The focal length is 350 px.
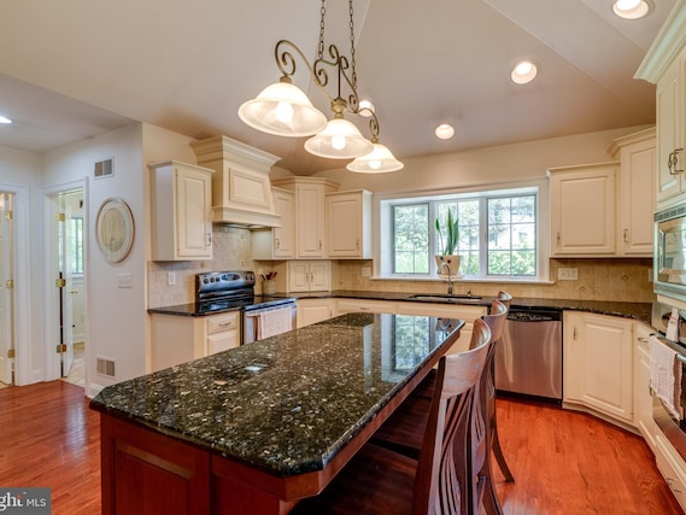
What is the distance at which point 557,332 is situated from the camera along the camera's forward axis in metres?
2.82

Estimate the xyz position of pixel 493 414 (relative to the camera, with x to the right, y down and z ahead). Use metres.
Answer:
(0.84, 0.87, 1.91)

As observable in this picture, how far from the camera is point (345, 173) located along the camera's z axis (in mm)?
4462

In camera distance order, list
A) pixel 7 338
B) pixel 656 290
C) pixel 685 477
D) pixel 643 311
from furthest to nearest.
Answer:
pixel 7 338 > pixel 643 311 > pixel 656 290 > pixel 685 477

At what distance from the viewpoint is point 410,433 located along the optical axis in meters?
1.30

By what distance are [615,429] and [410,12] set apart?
11.3ft

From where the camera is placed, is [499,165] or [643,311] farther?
[499,165]

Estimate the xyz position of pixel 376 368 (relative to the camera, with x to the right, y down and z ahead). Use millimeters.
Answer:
(121, 391, 1224)

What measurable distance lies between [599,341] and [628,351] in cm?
21

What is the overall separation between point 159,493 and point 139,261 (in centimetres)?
251

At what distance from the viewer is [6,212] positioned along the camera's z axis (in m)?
3.70

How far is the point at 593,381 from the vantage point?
8.71ft

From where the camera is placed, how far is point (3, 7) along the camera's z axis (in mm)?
1934

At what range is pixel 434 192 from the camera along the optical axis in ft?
12.9

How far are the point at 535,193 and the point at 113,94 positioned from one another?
12.6ft

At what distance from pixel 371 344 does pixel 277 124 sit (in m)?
1.12

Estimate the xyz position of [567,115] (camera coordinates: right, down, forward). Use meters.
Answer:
(2.00, -1.27, 3.05)

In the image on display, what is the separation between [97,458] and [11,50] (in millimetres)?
2546

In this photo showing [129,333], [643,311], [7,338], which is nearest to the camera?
[643,311]

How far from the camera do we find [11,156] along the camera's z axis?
3591mm

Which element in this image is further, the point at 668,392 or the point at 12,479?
the point at 12,479

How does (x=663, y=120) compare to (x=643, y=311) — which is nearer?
(x=663, y=120)

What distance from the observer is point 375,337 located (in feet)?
5.61
